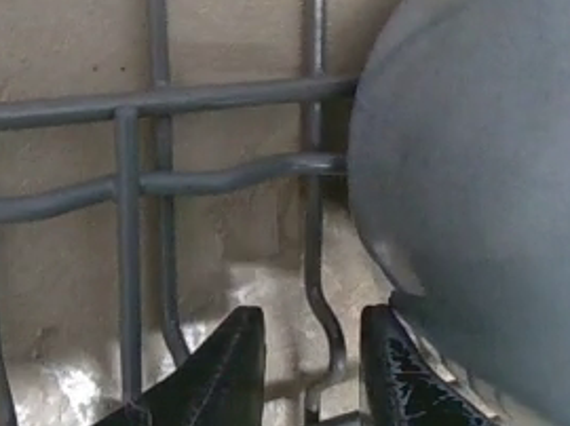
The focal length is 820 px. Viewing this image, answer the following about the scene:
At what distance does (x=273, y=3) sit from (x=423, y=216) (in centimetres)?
5.0

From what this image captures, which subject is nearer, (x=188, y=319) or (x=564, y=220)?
(x=564, y=220)

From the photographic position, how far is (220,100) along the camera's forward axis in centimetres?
14.1

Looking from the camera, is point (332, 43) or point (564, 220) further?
point (332, 43)

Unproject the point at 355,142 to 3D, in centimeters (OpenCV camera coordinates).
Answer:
(1.2, -1.1, 13.2)

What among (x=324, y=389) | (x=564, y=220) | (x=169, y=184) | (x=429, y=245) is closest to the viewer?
(x=564, y=220)

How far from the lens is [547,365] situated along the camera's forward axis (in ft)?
0.32

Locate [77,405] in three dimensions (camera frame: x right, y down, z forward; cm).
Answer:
(-3.6, 3.4, 14.8)

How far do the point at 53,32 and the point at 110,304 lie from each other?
4.7 cm

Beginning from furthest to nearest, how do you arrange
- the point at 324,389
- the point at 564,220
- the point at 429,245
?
the point at 324,389 > the point at 429,245 > the point at 564,220

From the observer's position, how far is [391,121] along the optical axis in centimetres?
12.1

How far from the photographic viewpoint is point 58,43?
12.8cm

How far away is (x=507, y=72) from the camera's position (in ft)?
0.34

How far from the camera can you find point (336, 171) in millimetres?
152

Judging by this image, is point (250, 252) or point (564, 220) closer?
point (564, 220)

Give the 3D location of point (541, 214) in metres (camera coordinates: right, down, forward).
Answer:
(0.031, 0.000, 0.096)

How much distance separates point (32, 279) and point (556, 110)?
87 mm

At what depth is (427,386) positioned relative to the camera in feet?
0.34

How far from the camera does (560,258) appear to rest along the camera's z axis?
3.70 inches

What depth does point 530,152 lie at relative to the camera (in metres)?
0.10

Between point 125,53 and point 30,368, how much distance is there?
55 mm

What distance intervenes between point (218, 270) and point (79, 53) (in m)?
0.05

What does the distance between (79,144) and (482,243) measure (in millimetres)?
67
